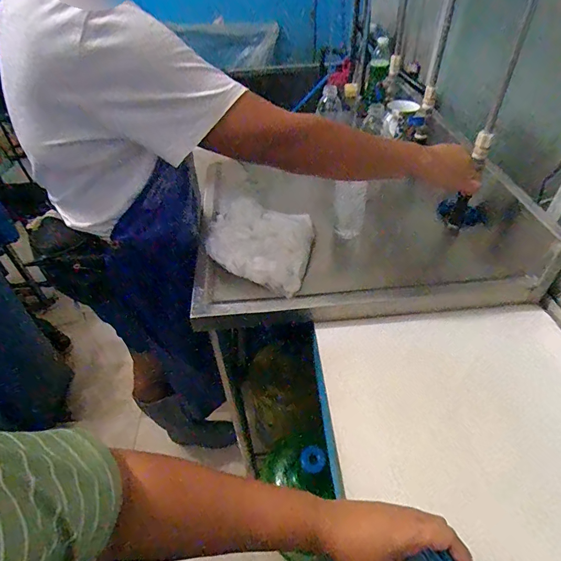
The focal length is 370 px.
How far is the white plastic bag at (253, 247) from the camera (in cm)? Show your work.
Endpoints: (207, 230), (310, 260)
Actual size ≈ 20.6 cm
Size in pixels = √((310 - 207)² + (260 - 230)²) = 107 px
Depth = focal length · actual size / size in pixels = 370 · 20.6 / 107 = 71.2 cm
